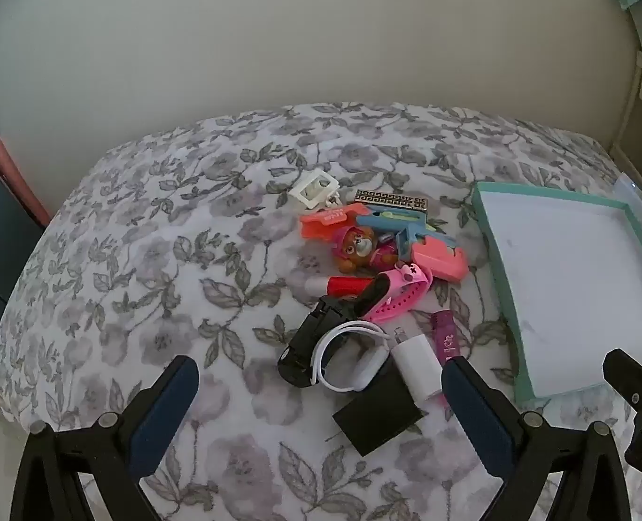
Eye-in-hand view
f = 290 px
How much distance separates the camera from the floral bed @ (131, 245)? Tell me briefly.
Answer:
The scene depth at the floral bed @ (131, 245) is 0.352 m.
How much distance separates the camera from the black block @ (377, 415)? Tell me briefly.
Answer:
The scene depth at the black block @ (377, 415) is 0.172 m.
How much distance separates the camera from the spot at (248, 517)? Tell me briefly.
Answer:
The scene depth at the spot at (248, 517) is 0.152 m.
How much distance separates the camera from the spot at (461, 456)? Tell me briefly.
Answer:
The scene depth at the spot at (461, 456) is 0.162 m.
